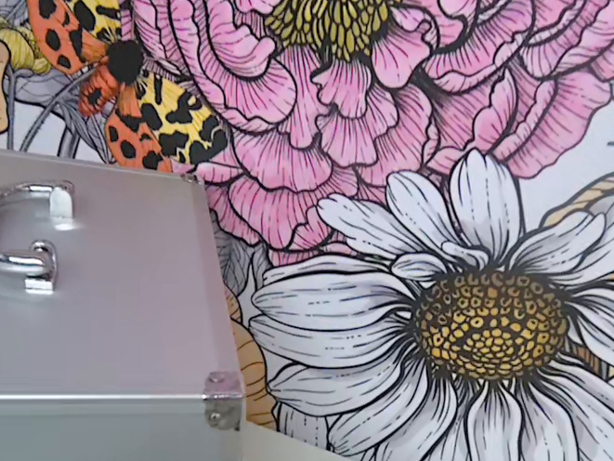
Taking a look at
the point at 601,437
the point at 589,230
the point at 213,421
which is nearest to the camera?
the point at 213,421

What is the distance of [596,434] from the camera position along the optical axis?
1.300 feet

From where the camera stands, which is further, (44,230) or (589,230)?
(589,230)

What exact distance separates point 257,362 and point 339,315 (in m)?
0.08

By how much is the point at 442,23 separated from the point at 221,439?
0.25 m

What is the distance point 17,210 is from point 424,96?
229 mm

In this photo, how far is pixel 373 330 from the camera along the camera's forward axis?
439 mm

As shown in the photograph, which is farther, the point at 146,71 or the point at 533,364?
the point at 146,71

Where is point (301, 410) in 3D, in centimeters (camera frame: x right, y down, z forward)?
(-0.3, 13.3, 48.1)

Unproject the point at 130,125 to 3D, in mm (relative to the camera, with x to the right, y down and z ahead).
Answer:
(-115, -61, 468)

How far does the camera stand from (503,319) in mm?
401

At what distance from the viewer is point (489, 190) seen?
0.39 meters

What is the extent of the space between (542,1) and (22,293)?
0.29 meters

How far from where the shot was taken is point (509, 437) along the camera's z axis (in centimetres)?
42.1

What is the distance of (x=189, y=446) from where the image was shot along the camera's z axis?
0.779ft

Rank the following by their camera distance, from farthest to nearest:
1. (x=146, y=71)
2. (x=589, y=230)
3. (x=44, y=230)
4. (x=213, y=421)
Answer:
(x=146, y=71) > (x=589, y=230) > (x=44, y=230) > (x=213, y=421)

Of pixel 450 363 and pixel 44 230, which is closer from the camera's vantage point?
pixel 44 230

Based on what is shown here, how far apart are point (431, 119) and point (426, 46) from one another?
3.7 cm

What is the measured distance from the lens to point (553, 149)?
365 millimetres

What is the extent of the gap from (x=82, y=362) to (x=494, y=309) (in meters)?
0.26

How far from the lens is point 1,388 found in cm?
22.3

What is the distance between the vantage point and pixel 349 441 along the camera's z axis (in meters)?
0.47

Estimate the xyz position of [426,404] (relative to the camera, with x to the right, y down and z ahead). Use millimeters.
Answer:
(89, 120, 440)
